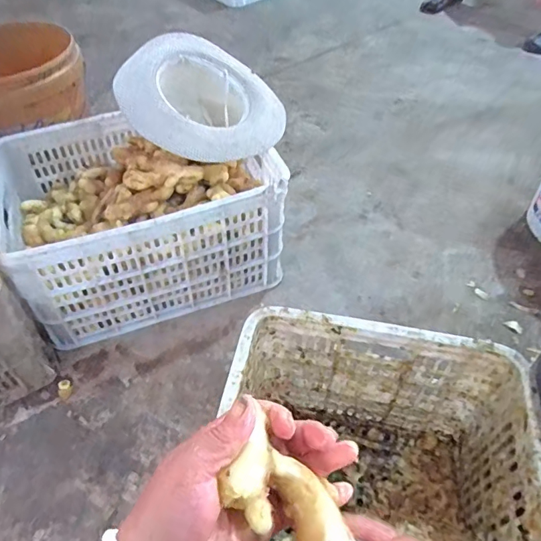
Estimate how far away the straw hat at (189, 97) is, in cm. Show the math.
Edges: (116, 101), (282, 102)
Actual size ≈ 33.9 cm
Apparent size = √((282 − 116)² + (102 − 101)²) = 166 px
Focal length ≈ 460 px
Distance from the camera = focal length × actual size ÷ apparent size = 460 × 33.9 ÷ 166 = 93.9 cm
